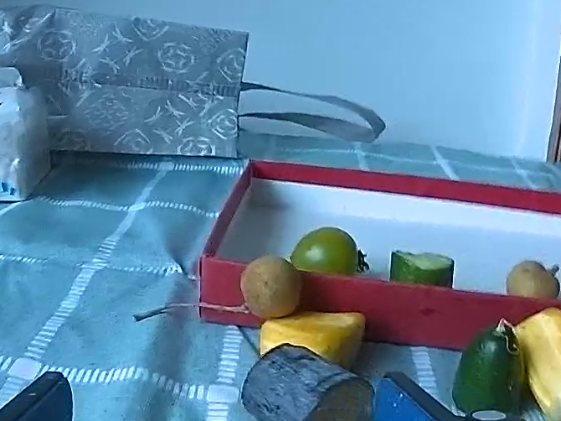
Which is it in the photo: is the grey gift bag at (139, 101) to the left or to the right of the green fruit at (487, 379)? left
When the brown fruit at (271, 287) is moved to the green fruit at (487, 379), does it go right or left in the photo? right
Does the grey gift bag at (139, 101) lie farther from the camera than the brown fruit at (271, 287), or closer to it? farther
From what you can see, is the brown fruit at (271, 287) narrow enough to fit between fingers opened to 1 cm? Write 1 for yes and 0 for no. 0
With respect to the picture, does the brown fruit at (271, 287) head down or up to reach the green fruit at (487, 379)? down
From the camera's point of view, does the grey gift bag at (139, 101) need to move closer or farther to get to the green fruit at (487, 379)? closer
